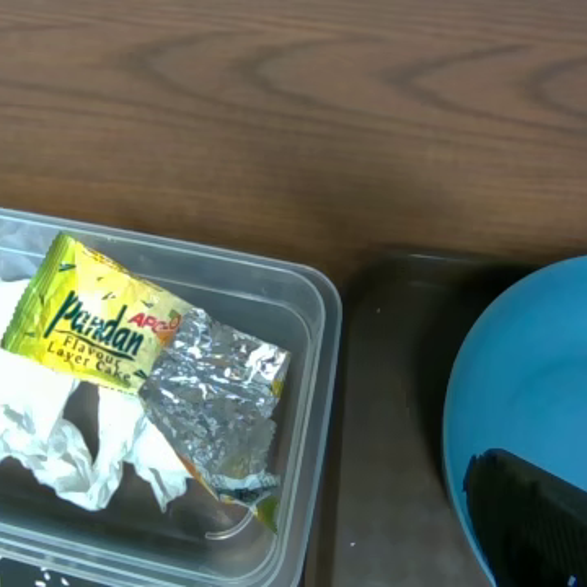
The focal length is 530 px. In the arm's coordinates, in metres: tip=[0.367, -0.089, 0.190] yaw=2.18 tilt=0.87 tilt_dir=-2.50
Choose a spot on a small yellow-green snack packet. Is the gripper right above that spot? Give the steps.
Small yellow-green snack packet: at (93, 325)
Going straight down, the gripper lands at: (223, 505)
Error right in the picture: about -0.059 m
Error up in the picture: about 0.076 m
Picture right, in the arm's axes = (cos(yaw), sin(yaw)) = (cos(2.18), sin(2.18)) = (-0.572, 0.820)
Picture up, in the arm's axes = (-sin(yaw), cos(yaw)) = (-0.820, -0.572)
Move = error right * picture right + error up * picture up = -0.059 * (-0.572, 0.820) + 0.076 * (-0.820, -0.572) = (-0.029, -0.092) m
Goal = tip + move = (0.367, -0.089) + (-0.029, -0.092) = (0.338, -0.181) m
Distance to move = sqrt((-0.029)^2 + (-0.092)^2) = 0.096 m
Lined up (within 0.02 m)? 0.096 >= 0.02, so no
